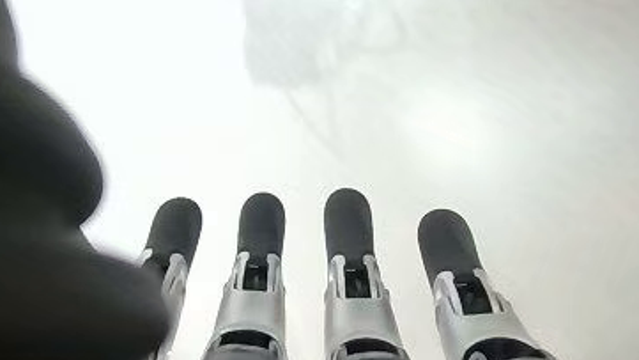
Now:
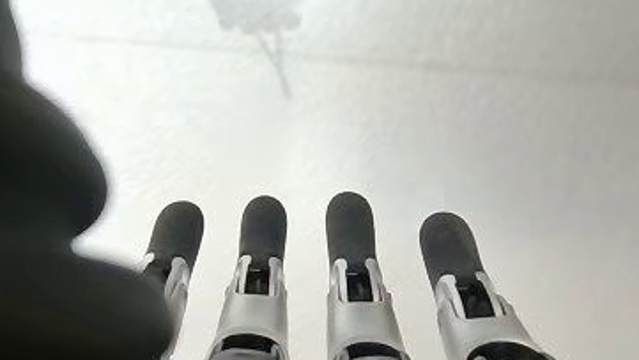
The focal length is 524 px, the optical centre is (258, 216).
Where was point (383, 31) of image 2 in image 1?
out of view
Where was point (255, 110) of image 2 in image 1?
out of view
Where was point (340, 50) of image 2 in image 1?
out of view
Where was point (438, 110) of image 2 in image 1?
out of view
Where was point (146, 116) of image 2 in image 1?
[289, 37]
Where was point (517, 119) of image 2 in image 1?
out of view
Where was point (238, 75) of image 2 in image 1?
out of view
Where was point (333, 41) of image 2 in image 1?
out of view
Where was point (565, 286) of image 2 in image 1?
out of view
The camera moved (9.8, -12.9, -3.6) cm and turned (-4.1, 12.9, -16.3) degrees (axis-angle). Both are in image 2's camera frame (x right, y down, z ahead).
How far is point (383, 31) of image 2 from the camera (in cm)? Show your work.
In image 1: out of view, so can't triangulate
Depth ≈ 53.1 cm
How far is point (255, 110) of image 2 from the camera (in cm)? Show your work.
In image 1: out of view, so can't triangulate
Depth ≈ 59.8 cm
